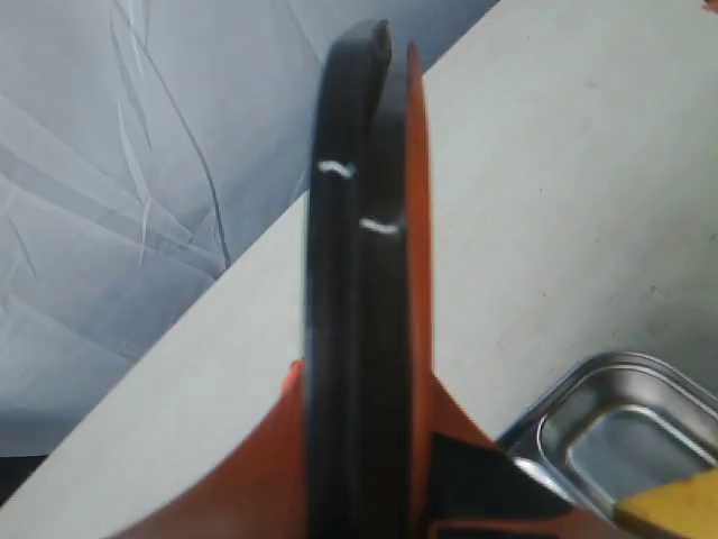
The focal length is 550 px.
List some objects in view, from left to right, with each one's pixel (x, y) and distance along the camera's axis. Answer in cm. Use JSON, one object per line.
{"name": "gray fabric sheet", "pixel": [146, 146], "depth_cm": 56.3}
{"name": "silver metal tray", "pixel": [617, 427], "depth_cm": 35.3}

